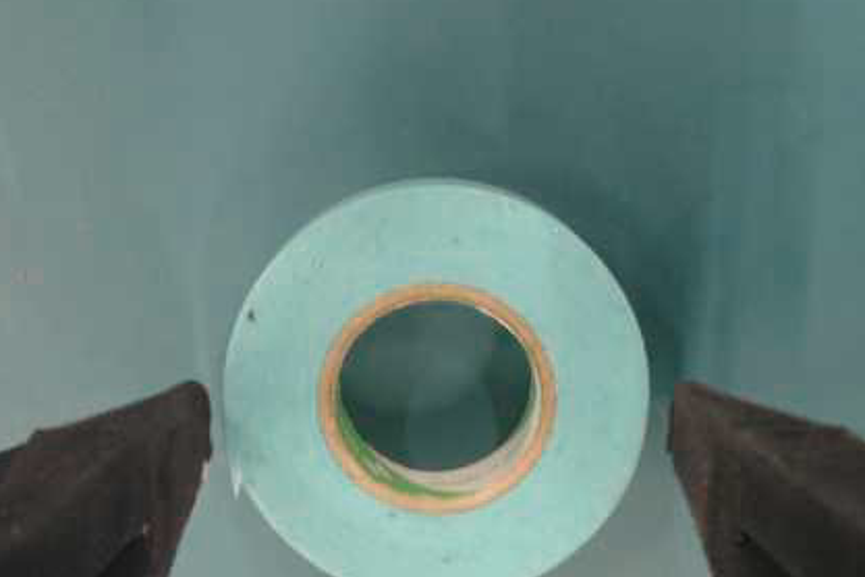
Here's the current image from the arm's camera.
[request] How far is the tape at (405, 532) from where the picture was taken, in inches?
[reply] Around 6.8 in
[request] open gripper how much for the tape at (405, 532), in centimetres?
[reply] Around 5.3 cm
